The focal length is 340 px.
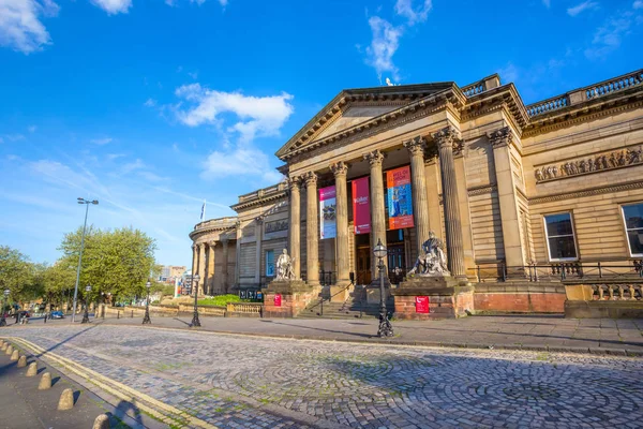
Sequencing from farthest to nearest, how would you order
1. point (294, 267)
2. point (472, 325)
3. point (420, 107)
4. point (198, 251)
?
point (198, 251)
point (294, 267)
point (420, 107)
point (472, 325)

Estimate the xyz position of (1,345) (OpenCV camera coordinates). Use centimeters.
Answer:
(-1273, 523, 1336)

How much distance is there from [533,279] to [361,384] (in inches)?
648

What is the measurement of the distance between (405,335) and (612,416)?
7.28 m

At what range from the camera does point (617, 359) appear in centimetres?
666

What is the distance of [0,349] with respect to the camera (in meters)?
13.0

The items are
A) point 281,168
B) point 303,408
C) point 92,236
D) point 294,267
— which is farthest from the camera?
point 92,236

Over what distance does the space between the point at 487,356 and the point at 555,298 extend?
10.6 meters

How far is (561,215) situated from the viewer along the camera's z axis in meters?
20.5

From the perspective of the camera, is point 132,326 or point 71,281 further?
point 71,281

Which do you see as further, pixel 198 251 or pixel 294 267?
pixel 198 251

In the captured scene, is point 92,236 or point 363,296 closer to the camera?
point 363,296

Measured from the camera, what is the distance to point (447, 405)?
442 cm

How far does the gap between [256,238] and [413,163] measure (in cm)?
2454

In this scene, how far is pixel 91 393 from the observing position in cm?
593

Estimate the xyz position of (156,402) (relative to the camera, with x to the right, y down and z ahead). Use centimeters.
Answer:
(-251, 287, 512)

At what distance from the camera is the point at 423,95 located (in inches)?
800

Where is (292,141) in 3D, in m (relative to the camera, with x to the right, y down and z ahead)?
(-2.36, -5.89, 26.91)

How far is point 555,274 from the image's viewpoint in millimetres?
19578

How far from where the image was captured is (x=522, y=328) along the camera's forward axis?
36.2 feet

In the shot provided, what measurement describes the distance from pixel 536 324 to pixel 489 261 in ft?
24.1

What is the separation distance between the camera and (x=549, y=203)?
2086cm

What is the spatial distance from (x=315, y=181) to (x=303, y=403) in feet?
70.5
